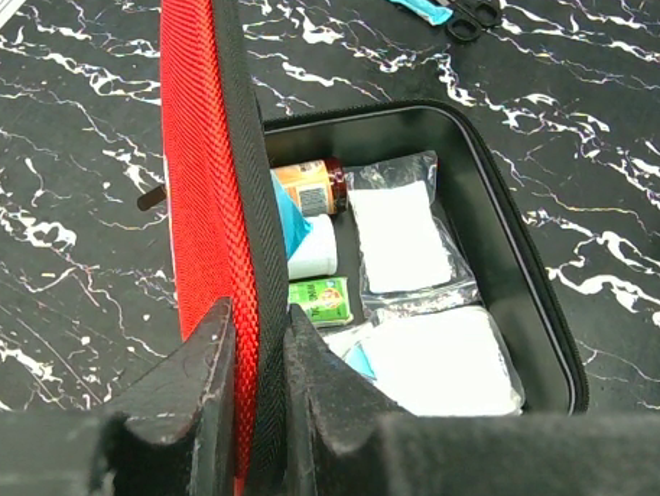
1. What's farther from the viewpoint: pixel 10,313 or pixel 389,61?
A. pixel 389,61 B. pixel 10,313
A
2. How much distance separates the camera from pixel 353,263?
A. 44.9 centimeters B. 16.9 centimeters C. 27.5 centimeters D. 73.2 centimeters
A
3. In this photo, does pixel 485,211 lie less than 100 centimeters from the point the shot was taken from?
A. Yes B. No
A
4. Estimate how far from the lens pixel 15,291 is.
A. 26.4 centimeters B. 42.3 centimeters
B
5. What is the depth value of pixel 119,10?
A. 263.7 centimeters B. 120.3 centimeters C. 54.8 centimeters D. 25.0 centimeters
C
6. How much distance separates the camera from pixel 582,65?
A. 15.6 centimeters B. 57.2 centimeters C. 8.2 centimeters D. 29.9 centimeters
B
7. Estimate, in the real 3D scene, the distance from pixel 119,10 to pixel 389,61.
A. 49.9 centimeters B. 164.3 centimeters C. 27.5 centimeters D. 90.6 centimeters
C
